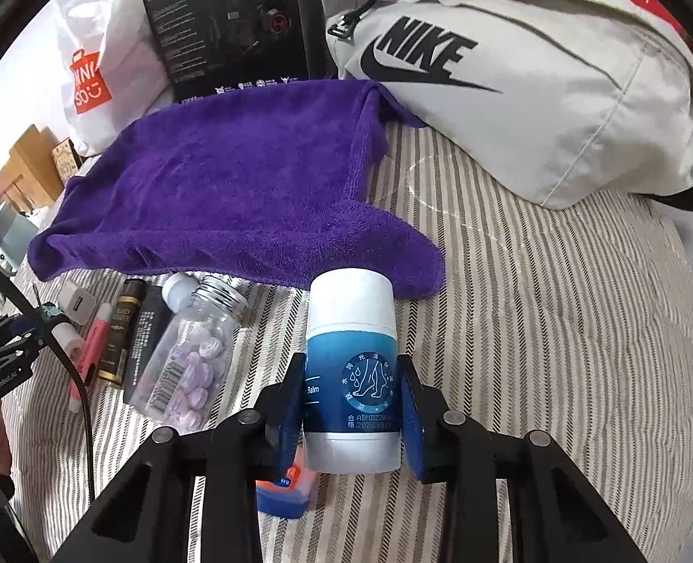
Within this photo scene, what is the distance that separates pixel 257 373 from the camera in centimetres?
13.9

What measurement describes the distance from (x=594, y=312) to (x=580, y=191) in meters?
0.092

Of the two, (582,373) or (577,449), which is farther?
(582,373)

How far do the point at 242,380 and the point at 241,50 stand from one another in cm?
35.7

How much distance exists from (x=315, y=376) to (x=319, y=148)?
0.190 metres

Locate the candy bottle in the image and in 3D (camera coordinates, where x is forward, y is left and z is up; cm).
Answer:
(190,359), at (11.7, 7.2, -3.6)

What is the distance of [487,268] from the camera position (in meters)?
0.159

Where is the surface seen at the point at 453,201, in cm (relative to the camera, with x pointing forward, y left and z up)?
(18.8, -7.4, 5.6)

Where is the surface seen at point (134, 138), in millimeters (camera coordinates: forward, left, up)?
(268, 274, 186)

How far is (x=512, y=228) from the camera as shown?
0.568 ft

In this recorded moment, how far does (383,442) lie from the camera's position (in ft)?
0.277

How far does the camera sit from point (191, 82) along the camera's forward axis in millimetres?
289

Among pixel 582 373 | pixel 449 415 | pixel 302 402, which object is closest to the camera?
pixel 449 415

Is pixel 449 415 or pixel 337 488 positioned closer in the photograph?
pixel 449 415

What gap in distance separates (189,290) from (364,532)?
15.3cm

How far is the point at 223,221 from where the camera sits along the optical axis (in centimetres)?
18.8

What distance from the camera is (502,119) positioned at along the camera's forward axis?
0.151 m

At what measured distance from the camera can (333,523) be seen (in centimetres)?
9.8
